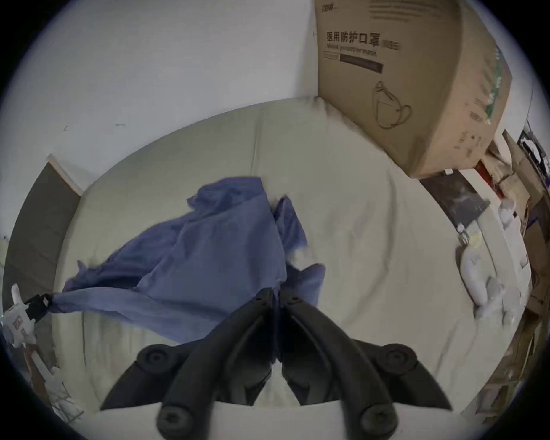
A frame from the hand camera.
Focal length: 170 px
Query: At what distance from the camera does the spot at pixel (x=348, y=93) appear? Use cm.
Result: 42.6 centimeters.
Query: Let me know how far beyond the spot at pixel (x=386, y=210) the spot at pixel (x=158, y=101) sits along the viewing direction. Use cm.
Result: 20.7 centimeters.
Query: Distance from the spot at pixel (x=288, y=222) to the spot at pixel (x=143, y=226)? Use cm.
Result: 33.2 centimeters.
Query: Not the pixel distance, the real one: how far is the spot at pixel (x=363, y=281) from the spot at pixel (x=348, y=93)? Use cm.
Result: 56.9 centimeters.
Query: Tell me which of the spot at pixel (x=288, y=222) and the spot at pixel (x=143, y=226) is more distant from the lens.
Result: The spot at pixel (x=143, y=226).
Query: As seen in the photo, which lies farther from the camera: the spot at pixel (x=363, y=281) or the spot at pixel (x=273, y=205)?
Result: The spot at pixel (x=273, y=205).
